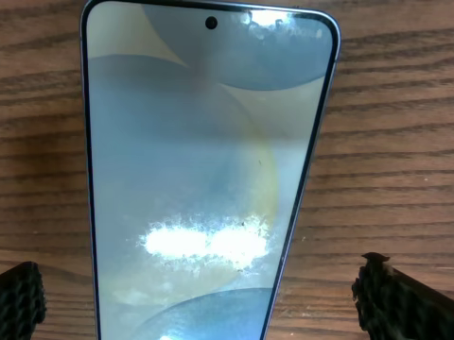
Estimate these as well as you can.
Q: Where is the phone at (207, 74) left-right relative to the gripper fingers, and how far? Report lengths in inches.
A: Right 0.2 inches.
Q: Along the approach direction, how far is the phone past the fingertips? Report lengths in inches.
A: Around 1.1 inches.
Q: up or down, tool frame, gripper line to the phone, how far
Report lengths in inches.
A: Up 2.3 inches.
